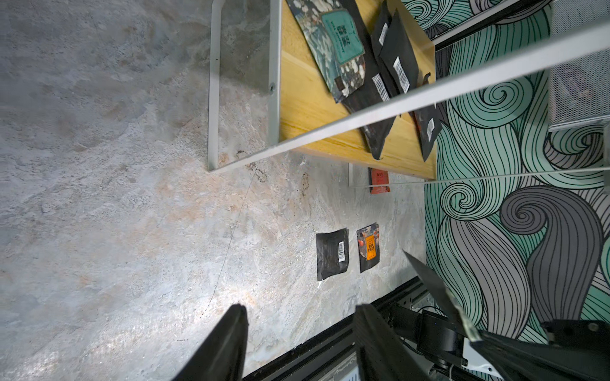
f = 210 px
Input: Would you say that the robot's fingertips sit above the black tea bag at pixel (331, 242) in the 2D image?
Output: no
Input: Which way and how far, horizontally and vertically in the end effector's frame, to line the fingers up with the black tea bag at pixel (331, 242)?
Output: right: 5.7 cm, then down: 17.0 cm
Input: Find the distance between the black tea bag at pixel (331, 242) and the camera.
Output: about 40.2 cm
